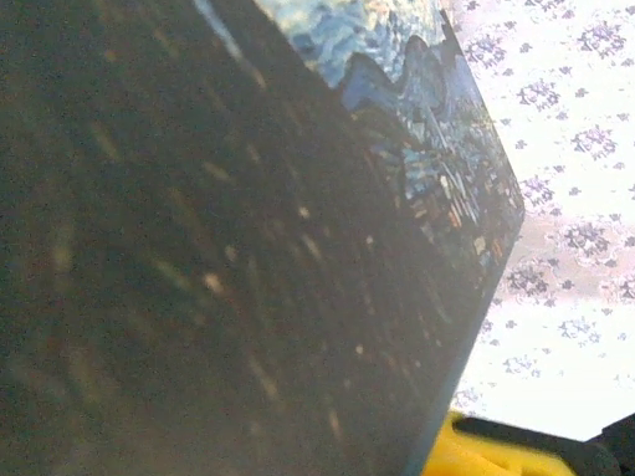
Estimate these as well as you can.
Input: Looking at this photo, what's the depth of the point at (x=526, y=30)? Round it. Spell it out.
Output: Sixty centimetres
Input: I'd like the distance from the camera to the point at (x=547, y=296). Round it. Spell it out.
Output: Sixty-one centimetres
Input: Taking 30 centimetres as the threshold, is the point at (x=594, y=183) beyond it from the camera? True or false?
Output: True
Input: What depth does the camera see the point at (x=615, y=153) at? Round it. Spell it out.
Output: Fifty-seven centimetres
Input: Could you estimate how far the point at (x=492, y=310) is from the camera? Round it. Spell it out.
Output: Sixty-four centimetres
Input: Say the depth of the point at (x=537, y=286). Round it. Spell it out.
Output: Sixty-two centimetres
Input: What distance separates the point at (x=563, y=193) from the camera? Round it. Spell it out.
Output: Fifty-nine centimetres
